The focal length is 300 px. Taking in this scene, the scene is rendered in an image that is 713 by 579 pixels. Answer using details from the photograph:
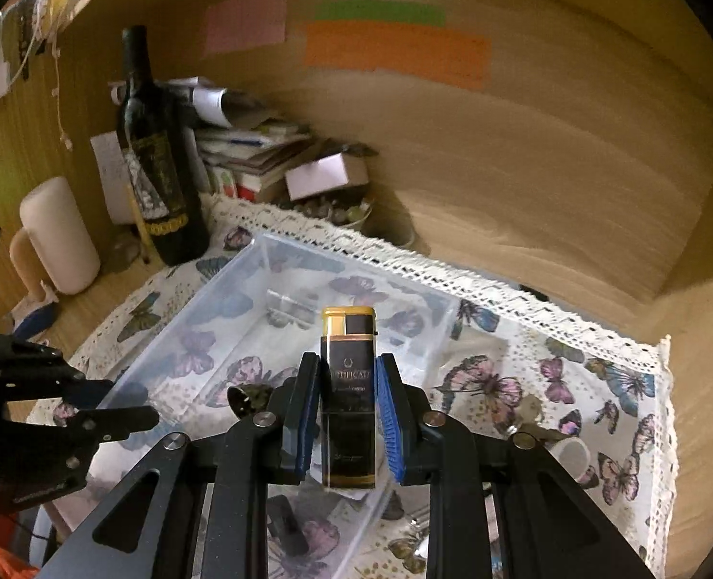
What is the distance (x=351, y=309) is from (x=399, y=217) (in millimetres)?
269

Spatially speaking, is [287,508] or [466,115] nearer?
[287,508]

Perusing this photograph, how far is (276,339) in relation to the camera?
0.801 feet

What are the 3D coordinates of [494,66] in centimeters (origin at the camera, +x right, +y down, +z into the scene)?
(13.7, -21.7, 20.6)

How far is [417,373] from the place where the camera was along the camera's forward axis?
0.756ft

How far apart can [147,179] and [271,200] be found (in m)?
0.143

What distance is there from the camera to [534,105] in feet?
0.702

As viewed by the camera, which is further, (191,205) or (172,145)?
(191,205)

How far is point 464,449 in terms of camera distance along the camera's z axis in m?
0.066

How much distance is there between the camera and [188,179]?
10.77 inches

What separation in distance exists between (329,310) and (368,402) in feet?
0.131

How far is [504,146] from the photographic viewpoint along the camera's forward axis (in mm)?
258

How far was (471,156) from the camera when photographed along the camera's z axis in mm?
282

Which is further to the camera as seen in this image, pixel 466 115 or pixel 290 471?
pixel 466 115

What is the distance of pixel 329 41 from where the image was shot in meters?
0.247

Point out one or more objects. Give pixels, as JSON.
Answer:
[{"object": "clear plastic bin", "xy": [266, 281]}, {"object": "cream mug", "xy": [58, 235]}]

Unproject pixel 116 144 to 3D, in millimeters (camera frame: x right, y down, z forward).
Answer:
(-313, -193, 258)
